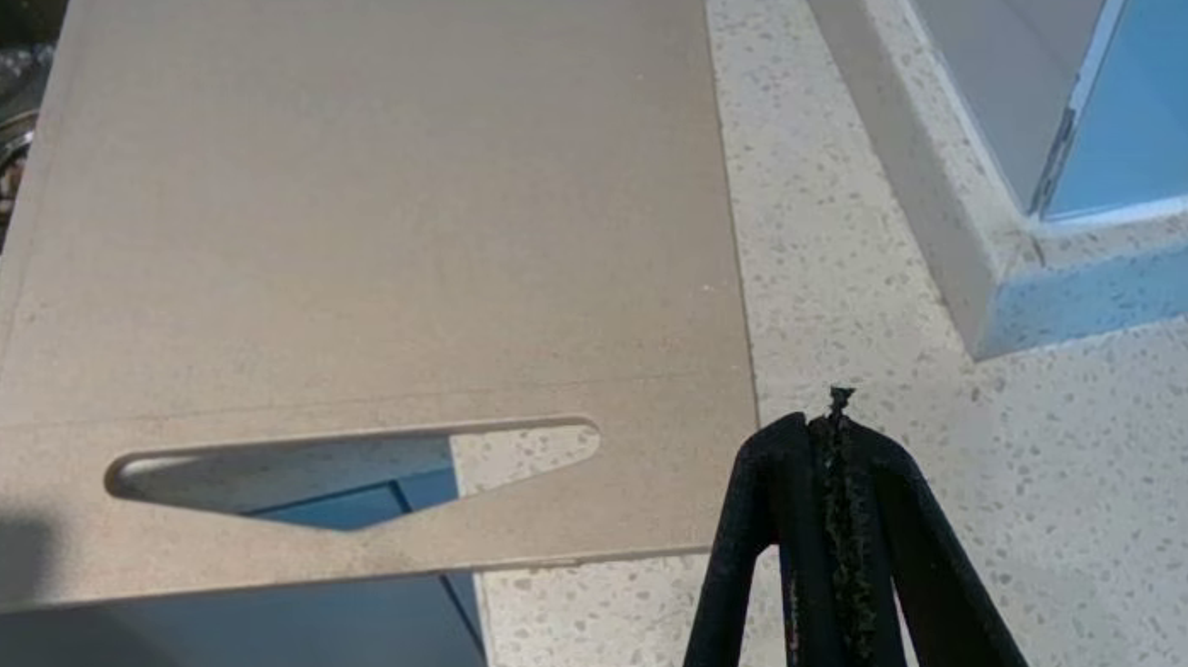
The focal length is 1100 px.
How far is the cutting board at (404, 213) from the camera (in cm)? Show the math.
Actual size ≈ 24.8 cm
Endpoints: (6, 247), (725, 187)
Size in the image = √((725 − 6)² + (247 − 187)²) = 721 px
Distance from the camera = focal length × actual size / size in the image = 1100 × 24.8 / 721 = 37.8 cm
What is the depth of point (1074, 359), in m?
0.355
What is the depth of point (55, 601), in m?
0.312
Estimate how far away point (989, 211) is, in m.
0.323
